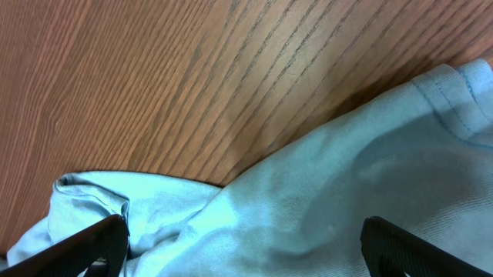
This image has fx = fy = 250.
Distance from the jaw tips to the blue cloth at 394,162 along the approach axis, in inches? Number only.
2

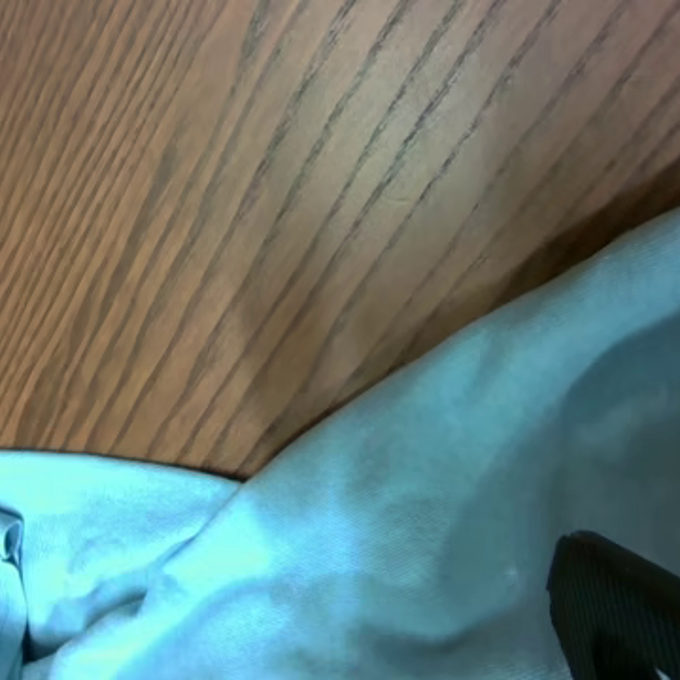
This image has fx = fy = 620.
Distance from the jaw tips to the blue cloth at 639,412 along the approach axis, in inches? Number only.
2

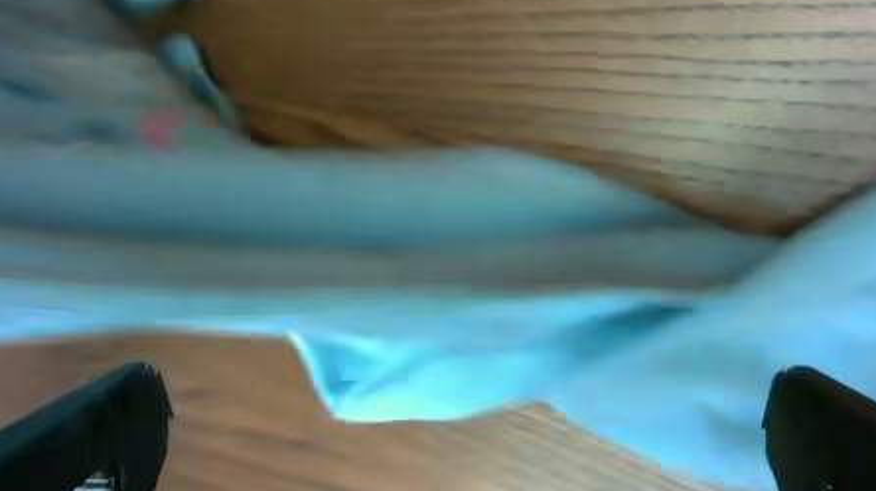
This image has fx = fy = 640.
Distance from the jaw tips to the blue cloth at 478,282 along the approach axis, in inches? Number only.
5

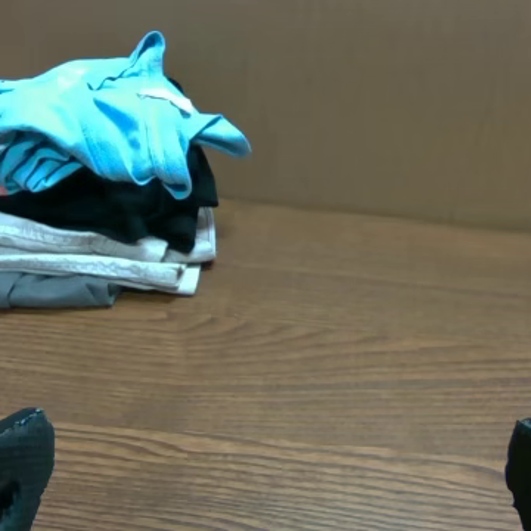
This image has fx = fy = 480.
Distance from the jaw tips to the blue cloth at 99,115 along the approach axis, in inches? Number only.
12

